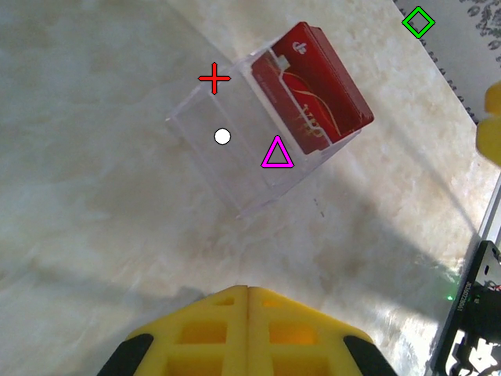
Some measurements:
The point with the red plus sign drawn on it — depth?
From the viewpoint of this photo, the point with the red plus sign drawn on it is 280 millimetres away.
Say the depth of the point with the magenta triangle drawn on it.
The z-distance from the camera to the point with the magenta triangle drawn on it is 298 millimetres.
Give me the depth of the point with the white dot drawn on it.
From the lens, the point with the white dot drawn on it is about 274 millimetres away.
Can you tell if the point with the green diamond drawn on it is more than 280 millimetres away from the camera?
yes
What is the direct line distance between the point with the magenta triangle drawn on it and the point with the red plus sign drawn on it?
The real-world distance between the point with the magenta triangle drawn on it and the point with the red plus sign drawn on it is approximately 89 millimetres.
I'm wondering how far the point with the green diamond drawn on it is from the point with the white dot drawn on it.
The actual distance between the point with the white dot drawn on it and the point with the green diamond drawn on it is close to 428 millimetres.
